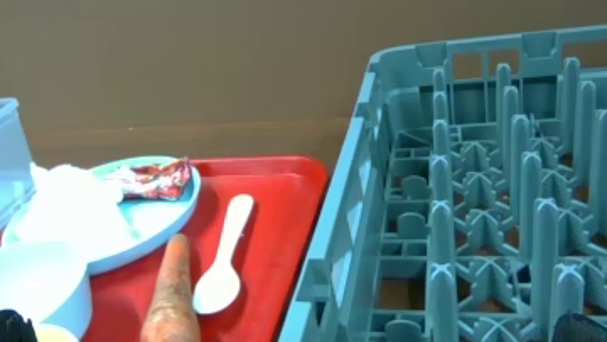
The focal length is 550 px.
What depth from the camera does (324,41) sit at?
61.4 cm

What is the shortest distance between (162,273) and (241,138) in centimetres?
27.3

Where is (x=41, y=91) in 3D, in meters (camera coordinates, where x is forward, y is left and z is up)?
(0.759, 0.372, 0.113)

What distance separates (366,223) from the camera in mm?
359

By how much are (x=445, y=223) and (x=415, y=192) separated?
0.496 ft

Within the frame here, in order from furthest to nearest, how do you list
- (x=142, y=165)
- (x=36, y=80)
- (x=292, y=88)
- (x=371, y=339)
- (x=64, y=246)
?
(x=36, y=80)
(x=292, y=88)
(x=142, y=165)
(x=64, y=246)
(x=371, y=339)

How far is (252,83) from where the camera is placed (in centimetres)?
66.5

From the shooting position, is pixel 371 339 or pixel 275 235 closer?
pixel 371 339

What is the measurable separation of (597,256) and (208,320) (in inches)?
10.23

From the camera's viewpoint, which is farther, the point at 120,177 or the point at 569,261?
the point at 120,177

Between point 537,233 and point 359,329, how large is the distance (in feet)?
0.35

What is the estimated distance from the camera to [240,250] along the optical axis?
17.56 inches

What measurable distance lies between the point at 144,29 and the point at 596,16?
50.3 centimetres

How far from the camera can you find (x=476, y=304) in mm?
345

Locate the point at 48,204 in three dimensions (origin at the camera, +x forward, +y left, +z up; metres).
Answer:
(0.487, 0.230, -0.030)

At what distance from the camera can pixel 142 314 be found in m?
0.40

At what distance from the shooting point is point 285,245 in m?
0.44

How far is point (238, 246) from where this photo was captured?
17.74 inches

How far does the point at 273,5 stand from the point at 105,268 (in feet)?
1.11

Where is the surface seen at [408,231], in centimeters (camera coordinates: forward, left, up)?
(40.3, -7.6, -4.4)

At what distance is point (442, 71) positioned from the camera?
512mm

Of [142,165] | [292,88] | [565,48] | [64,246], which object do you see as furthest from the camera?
[292,88]

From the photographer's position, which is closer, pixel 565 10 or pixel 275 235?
pixel 275 235
